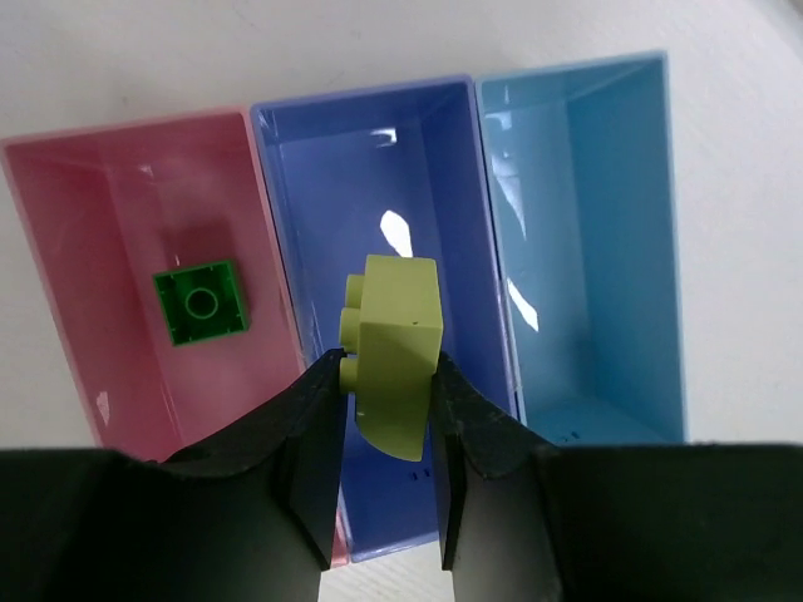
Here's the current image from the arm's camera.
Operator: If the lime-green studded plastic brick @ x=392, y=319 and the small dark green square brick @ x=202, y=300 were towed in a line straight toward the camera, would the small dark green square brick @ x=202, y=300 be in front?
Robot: no
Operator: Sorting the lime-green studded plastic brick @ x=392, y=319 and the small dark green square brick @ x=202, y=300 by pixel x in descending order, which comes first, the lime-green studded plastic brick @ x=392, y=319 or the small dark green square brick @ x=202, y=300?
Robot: the lime-green studded plastic brick
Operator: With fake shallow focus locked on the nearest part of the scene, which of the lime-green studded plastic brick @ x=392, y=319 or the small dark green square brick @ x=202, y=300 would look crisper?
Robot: the lime-green studded plastic brick
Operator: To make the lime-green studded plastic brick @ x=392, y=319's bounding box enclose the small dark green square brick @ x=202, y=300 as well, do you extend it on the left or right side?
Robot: left
